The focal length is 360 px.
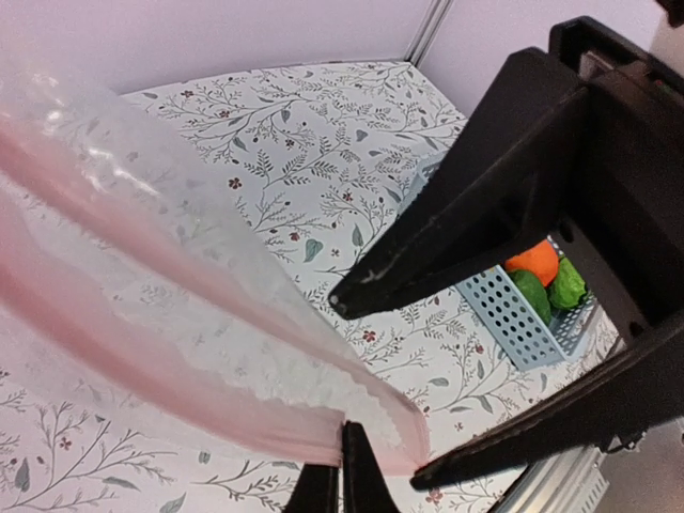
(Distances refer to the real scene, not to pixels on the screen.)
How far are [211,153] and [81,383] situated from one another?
1.015 feet

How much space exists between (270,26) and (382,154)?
0.284m

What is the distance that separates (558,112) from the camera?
6.3 centimetres

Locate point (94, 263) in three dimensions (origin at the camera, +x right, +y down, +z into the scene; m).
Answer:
(-0.247, 0.011, 0.311)

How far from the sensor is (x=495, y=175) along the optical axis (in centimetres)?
7.0

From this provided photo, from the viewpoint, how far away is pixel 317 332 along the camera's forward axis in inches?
14.32

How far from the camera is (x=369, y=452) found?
76mm

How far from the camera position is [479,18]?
0.600 metres

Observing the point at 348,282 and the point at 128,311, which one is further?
the point at 128,311

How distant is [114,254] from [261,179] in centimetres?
19.7

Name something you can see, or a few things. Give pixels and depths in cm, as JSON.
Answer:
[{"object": "basket", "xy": [501, 310], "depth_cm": 38.8}, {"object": "crinkly bag", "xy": [160, 234], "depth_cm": 35.3}, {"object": "pinkish zipper", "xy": [160, 354], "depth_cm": 29.7}]

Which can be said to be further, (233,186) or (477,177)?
(233,186)

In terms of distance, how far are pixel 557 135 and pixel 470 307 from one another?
1.295ft

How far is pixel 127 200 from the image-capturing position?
357mm

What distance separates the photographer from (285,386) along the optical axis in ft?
1.070

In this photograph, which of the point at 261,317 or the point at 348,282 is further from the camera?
the point at 261,317

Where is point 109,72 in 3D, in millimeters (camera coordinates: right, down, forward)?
(-332, -260, 411)

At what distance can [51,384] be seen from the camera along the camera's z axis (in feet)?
0.817
